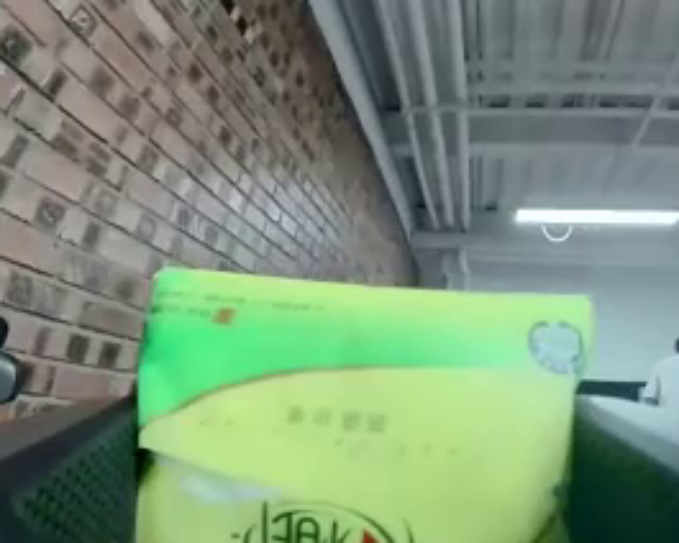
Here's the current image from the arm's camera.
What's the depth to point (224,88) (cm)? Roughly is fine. Roughly 88 centimetres.
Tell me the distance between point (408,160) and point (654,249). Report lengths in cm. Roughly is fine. Best guess: 236 centimetres.
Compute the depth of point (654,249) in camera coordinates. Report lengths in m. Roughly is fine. That's 2.86 metres.
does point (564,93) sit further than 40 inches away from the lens Yes
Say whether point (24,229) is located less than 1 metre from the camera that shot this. Yes
